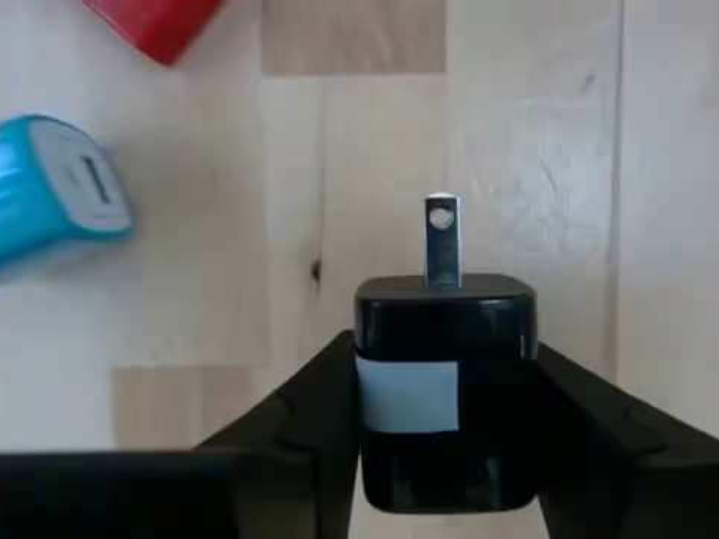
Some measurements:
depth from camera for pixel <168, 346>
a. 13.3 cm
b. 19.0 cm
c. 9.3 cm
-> a
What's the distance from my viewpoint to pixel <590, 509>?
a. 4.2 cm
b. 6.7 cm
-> b
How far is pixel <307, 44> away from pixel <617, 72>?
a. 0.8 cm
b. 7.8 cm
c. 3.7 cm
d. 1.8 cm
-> b
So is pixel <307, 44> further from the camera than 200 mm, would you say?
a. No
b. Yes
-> a
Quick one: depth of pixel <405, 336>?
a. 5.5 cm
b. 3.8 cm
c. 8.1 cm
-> c
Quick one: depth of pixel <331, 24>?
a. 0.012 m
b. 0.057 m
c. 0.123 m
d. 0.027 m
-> c
